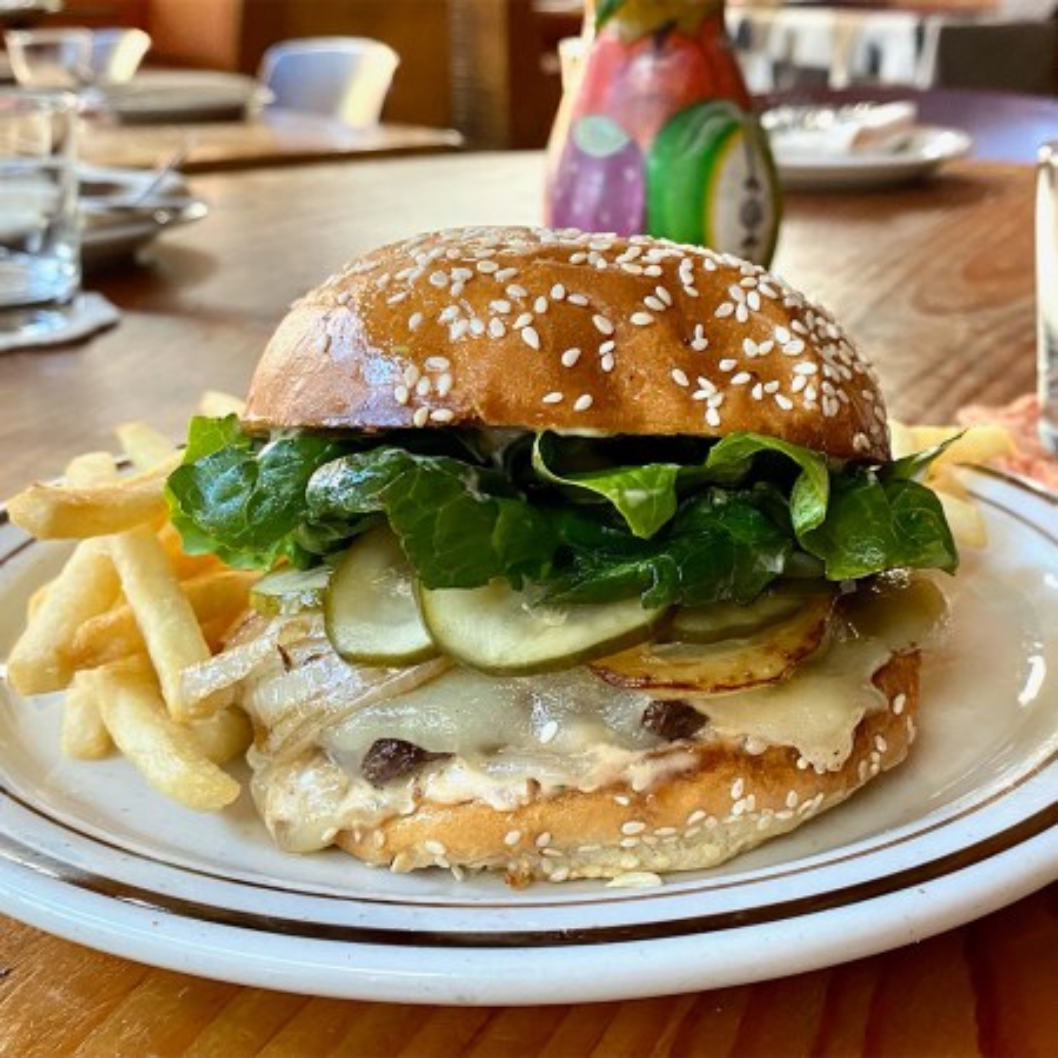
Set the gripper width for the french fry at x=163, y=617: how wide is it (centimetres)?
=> 1.0 cm.
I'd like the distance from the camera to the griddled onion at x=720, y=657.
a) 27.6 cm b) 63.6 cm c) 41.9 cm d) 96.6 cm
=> c)
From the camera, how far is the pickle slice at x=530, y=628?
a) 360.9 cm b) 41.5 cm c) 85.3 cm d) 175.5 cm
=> b)
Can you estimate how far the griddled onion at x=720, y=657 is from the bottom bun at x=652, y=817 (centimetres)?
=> 3.1 cm.
